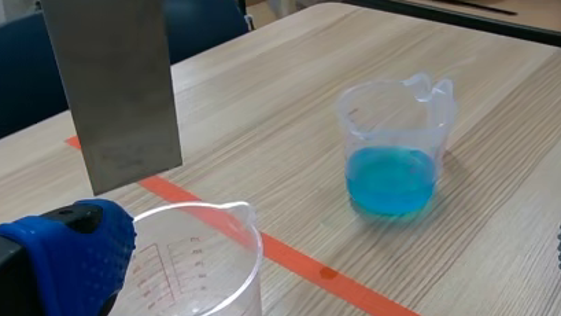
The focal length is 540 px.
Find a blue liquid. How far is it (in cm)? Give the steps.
Location: (390, 179)
Edges: (347, 181), (434, 181)
Size in pixels = 434 − 347 = 87 px
Actual size ≈ 7.0 cm
Distance from the camera = focal length × actual size ÷ size in pixels = 540 × 7.0 ÷ 87 = 43.4 cm
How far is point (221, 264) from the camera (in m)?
0.344
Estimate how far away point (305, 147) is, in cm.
54.1
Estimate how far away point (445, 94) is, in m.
0.441
